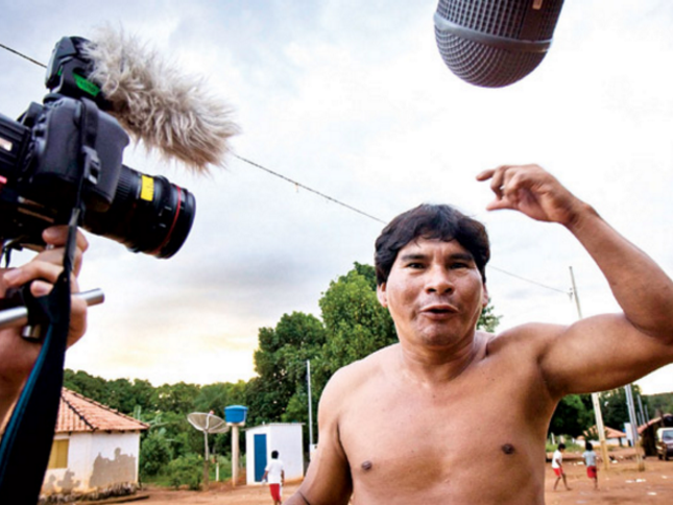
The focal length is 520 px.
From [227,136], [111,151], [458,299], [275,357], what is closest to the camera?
[111,151]

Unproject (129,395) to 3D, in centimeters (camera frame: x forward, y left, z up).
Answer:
(5164, 2060, -1432)

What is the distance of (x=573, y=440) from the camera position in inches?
2779

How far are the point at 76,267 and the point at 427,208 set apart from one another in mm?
1396

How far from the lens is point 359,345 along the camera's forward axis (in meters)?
23.4

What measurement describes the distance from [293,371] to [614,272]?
38.7m

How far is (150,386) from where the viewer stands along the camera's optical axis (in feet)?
180

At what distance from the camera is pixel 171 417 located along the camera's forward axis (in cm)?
4127

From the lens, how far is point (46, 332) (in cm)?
102

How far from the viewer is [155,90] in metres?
1.36

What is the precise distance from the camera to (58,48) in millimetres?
1356

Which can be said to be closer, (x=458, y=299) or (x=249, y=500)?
(x=458, y=299)

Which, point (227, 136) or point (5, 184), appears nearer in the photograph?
point (5, 184)

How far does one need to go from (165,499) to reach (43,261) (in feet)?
73.3

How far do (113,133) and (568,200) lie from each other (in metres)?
1.29

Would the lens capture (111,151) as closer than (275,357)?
Yes

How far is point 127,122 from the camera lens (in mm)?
1411

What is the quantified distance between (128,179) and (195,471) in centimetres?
2688

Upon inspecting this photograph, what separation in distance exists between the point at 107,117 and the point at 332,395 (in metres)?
1.49

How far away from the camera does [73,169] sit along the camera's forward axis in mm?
1131

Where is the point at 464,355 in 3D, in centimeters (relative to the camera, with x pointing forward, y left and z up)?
(200, -50, -40)

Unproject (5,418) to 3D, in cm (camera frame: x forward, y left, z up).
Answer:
(116, 74, -37)

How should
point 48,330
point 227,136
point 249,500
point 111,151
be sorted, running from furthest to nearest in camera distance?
1. point 249,500
2. point 227,136
3. point 111,151
4. point 48,330
